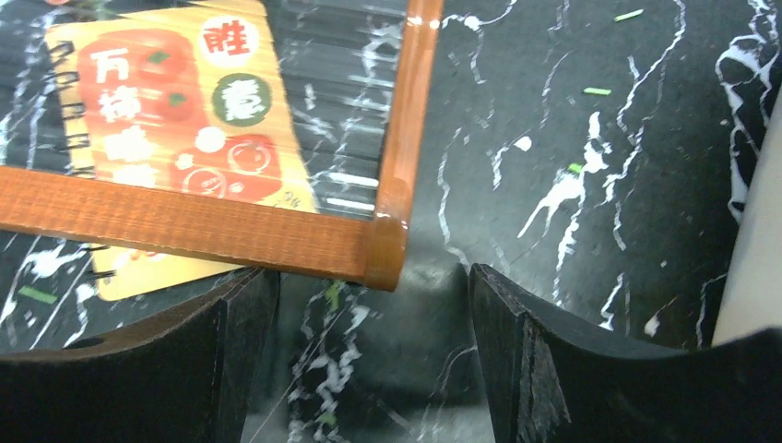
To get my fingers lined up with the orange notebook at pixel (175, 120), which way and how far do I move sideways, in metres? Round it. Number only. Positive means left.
0.08
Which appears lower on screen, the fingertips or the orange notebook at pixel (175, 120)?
the fingertips
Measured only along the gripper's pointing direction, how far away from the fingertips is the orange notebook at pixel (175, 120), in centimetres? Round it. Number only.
5
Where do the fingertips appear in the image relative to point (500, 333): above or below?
above
